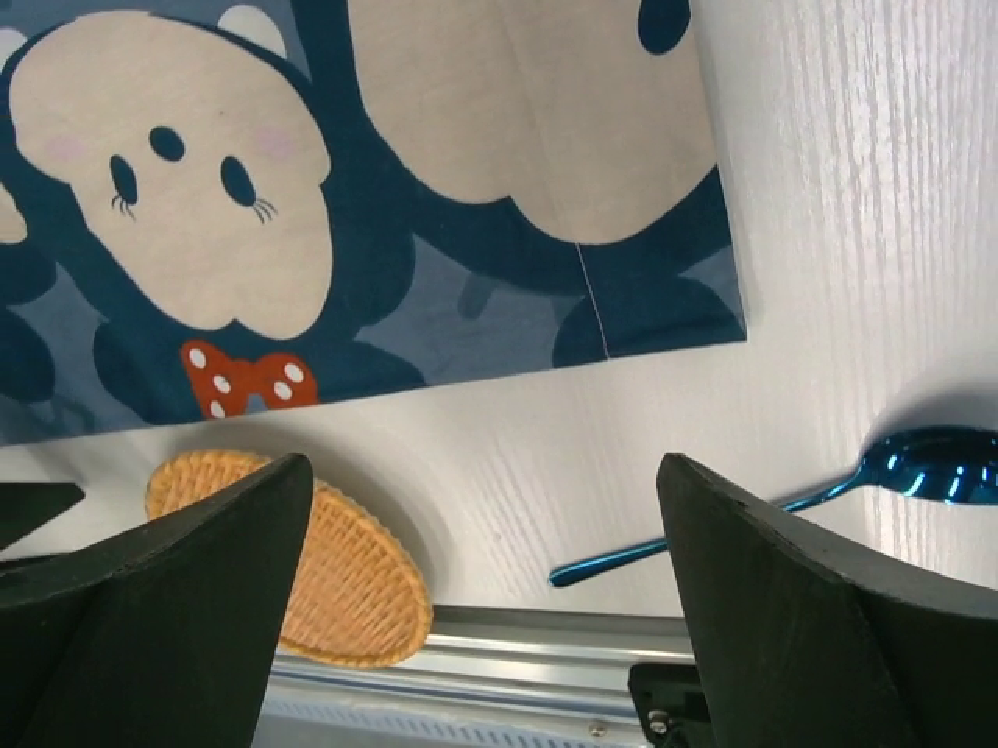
### Suppose the gripper grabbed at its current spot and missed the shiny blue spoon seen at 937,463; from the camera's view, was the shiny blue spoon seen at 937,463 to the left or right of the miss?
right

### Suppose the photo fades out column by column, beginning on the right. Is the shiny blue spoon seen at 937,463 gone before the middle of the picture?
yes

